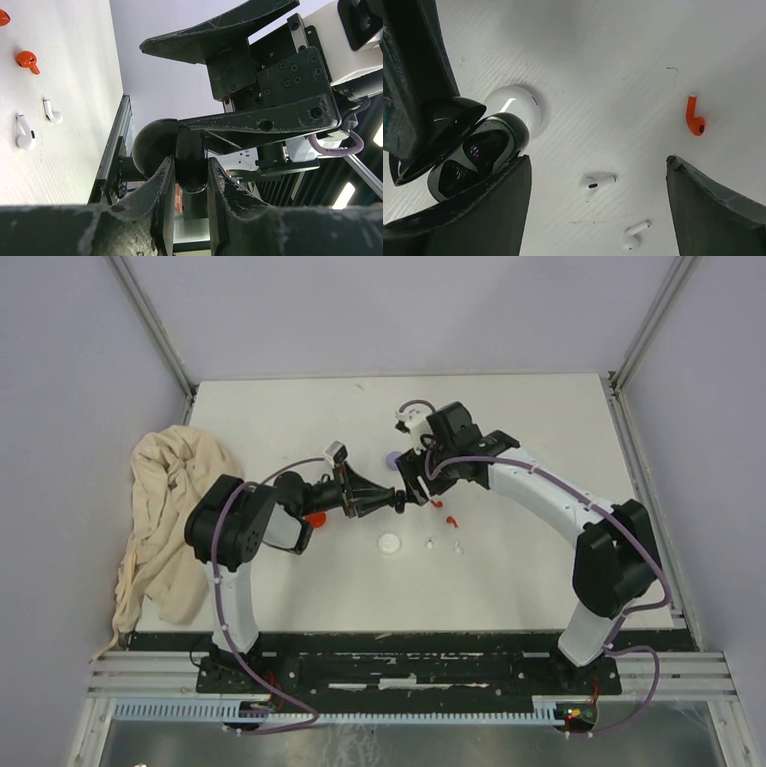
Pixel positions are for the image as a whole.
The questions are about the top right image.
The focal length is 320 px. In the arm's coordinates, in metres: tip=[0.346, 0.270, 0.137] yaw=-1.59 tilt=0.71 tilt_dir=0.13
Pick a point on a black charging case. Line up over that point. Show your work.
Black charging case: pixel (474, 154)
Going straight down, the gripper lands at: (618, 118)
Gap right in the image: about -0.045 m
Gap up in the image: about 0.010 m, after correcting for the viewing angle (in raw pixels, the point is below the landing spot)
Image right, in the arm's axes = (cos(yaw), sin(yaw)) = (cos(-1.59), sin(-1.59)) = (-0.019, -1.000)
Image up, in the arm's axes = (-sin(yaw), cos(yaw)) = (1.000, -0.019)
Move = gap right * image right + gap up * image up = -0.045 * (-0.019, -1.000) + 0.010 * (1.000, -0.019) = (0.011, 0.045) m
Target = tip + move = (0.346, 0.270) + (0.011, 0.045) = (0.357, 0.315) m
Length of the move = sqrt(0.011^2 + 0.045^2) = 0.046 m
Lined up to begin with (within 0.02 m)? 0.046 >= 0.02, so no
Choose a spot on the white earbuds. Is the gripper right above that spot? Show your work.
White earbuds: pixel (599, 182)
Going straight down, the gripper lands at: (618, 118)
Gap right in the image: about -0.016 m
Gap up in the image: about -0.055 m
Image right, in the arm's axes = (cos(yaw), sin(yaw)) = (cos(-1.59), sin(-1.59)) = (-0.019, -1.000)
Image up, in the arm's axes = (-sin(yaw), cos(yaw)) = (1.000, -0.019)
Move = gap right * image right + gap up * image up = -0.016 * (-0.019, -1.000) + (-0.055) * (1.000, -0.019) = (-0.055, 0.017) m
Target = tip + move = (0.346, 0.270) + (-0.055, 0.017) = (0.291, 0.287) m
Length of the move = sqrt((-0.055)^2 + 0.017^2) = 0.058 m
Lined up (within 0.02 m)? 0.058 >= 0.02, so no
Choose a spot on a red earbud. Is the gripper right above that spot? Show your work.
Red earbud: pixel (690, 117)
Going straight down, the gripper lands at: (618, 118)
Gap right in the image: about 0.059 m
Gap up in the image: about 0.003 m
Image right, in the arm's axes = (cos(yaw), sin(yaw)) = (cos(-1.59), sin(-1.59)) = (-0.019, -1.000)
Image up, in the arm's axes = (-sin(yaw), cos(yaw)) = (1.000, -0.019)
Move = gap right * image right + gap up * image up = 0.059 * (-0.019, -1.000) + 0.003 * (1.000, -0.019) = (0.002, -0.059) m
Target = tip + move = (0.346, 0.270) + (0.002, -0.059) = (0.348, 0.211) m
Length of the move = sqrt(0.002^2 + (-0.059)^2) = 0.059 m
Lined up (within 0.02 m)? 0.059 >= 0.02, so no
